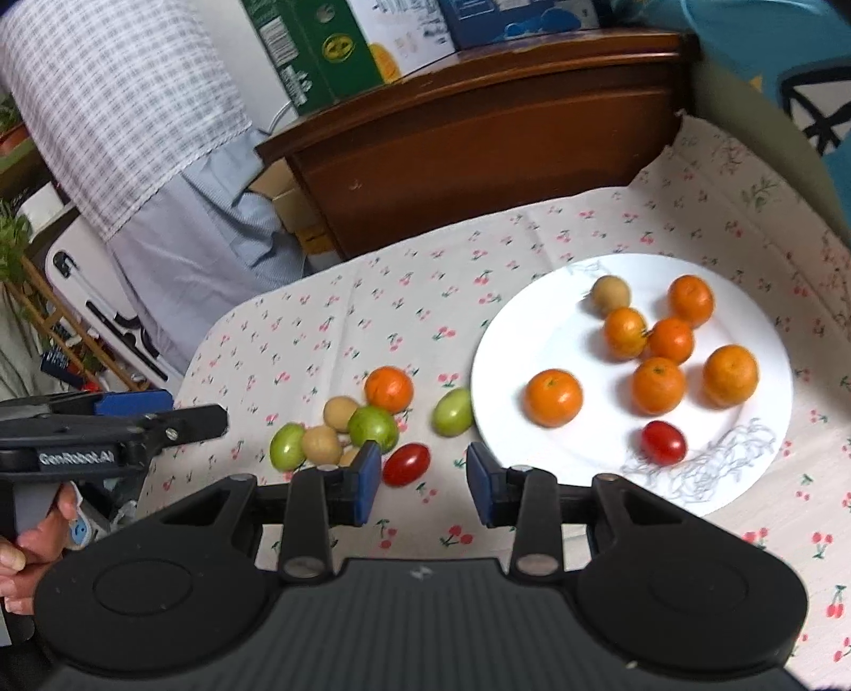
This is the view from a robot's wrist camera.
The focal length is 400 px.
### What's the depth to the tan fruit at pixel (611, 294) (centimeters)? Return JSON.
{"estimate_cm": 24}

### Distance from the dark wooden headboard at pixel (478, 138) to the cherry-print cloth at pixel (330, 340) (centimeters)? Return JSON.
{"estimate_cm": 25}

### narrower than 4 cm, the red cherry tomato at pixel (406, 464)? Return JSON.
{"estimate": true}

### If I drew a straight line from the white plate at pixel (510, 340) to the tan fruit at pixel (611, 294), how long would it be (centimeters)? Return JSON.
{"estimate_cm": 8}

### the depth at the cherry-print cloth at pixel (330, 340) (centimeters)? Return JSON.
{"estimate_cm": 35}

